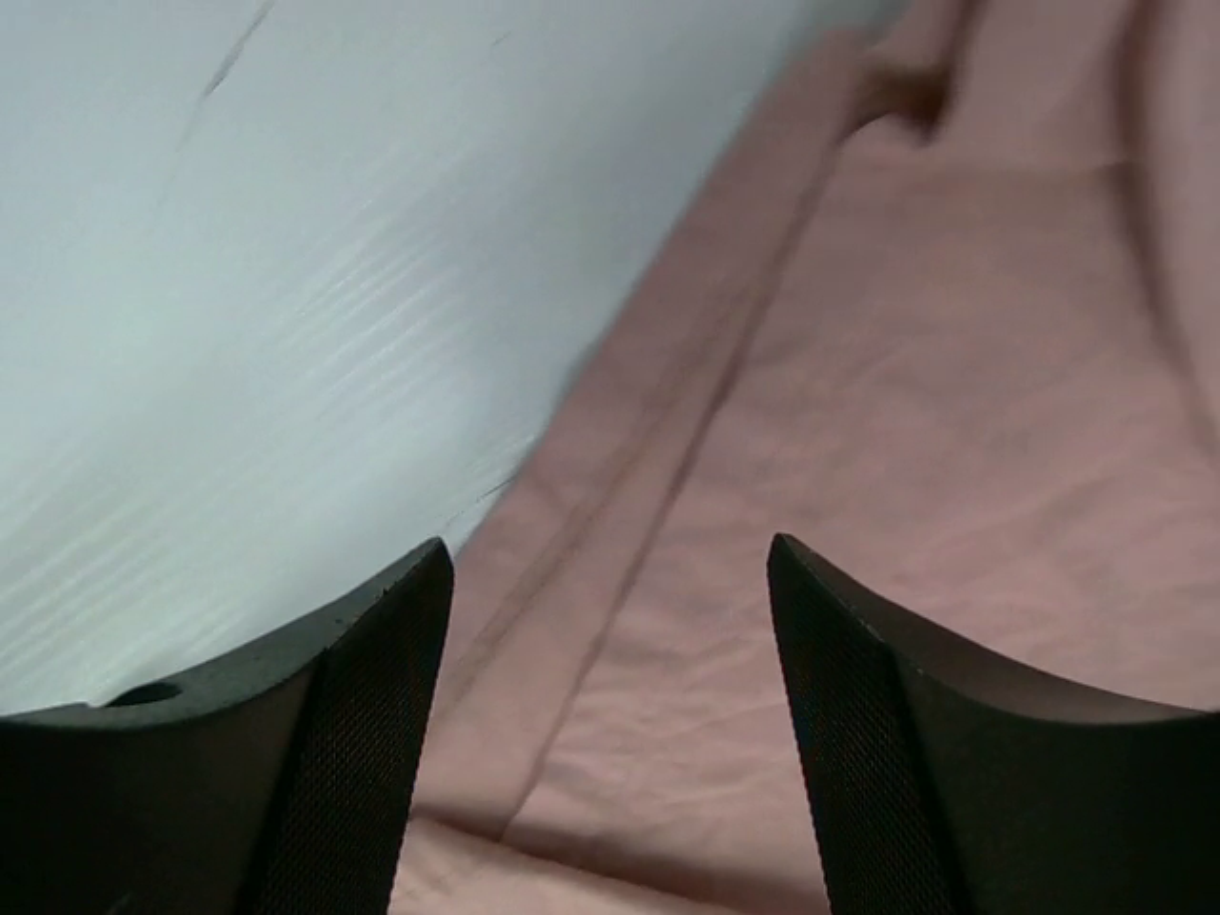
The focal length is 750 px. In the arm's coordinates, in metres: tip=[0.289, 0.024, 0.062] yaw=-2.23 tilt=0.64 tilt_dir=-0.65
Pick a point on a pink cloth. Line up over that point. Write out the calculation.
Pink cloth: at (917, 344)
Spot straight below the gripper: (610, 482)
Error right in the picture ≈ 0.079 m
Error up in the picture ≈ 0.036 m
Picture right, in the arm's axes = (cos(yaw), sin(yaw)) = (cos(-2.23), sin(-2.23)) = (-0.612, -0.790)
Picture up, in the arm's axes = (-sin(yaw), cos(yaw)) = (0.790, -0.612)
Move = error right · picture right + error up · picture up = 0.079 · (-0.612, -0.790) + 0.036 · (0.790, -0.612) = (-0.020, -0.084) m
New position = tip + move = (0.289, 0.024) + (-0.020, -0.084) = (0.269, -0.060) m
Length of the move = √((-0.020)² + (-0.084)²) = 0.086 m
Lined up before the move (within 0.02 m)? 0.086 ≥ 0.02, so no
